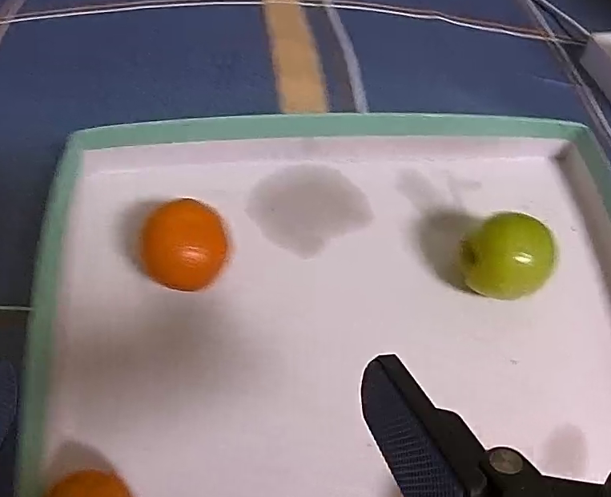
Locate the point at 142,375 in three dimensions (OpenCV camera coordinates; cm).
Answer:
(-6.4, 5.3, 18.8)

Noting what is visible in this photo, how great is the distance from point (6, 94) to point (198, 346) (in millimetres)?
199

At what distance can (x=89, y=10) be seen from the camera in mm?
296

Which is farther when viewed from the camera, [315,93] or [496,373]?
[315,93]

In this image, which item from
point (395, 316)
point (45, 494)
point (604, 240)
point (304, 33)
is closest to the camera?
point (45, 494)

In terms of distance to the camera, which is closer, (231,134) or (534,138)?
(231,134)

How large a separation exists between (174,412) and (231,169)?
121mm

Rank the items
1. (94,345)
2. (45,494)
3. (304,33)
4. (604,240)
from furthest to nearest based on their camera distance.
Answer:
(304,33) → (604,240) → (94,345) → (45,494)

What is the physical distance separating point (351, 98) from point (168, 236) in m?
0.140

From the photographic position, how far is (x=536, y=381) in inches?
8.24

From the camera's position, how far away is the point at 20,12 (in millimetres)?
291

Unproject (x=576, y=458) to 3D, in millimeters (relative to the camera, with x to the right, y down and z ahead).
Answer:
(135, 97, 194)

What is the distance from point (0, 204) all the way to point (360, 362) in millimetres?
193

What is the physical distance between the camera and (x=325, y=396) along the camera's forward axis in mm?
195

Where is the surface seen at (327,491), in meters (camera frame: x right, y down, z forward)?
(0.013, 0.094, 0.177)

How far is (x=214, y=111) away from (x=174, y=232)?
0.311ft

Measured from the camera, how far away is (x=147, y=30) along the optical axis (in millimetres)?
286

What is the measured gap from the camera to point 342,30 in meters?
0.302

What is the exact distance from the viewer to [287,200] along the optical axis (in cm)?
23.7

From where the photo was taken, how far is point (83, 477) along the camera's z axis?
0.483 ft

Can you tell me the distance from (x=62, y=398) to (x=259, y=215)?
0.397ft

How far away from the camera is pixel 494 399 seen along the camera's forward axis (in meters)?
0.203

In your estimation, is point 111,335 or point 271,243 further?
point 271,243
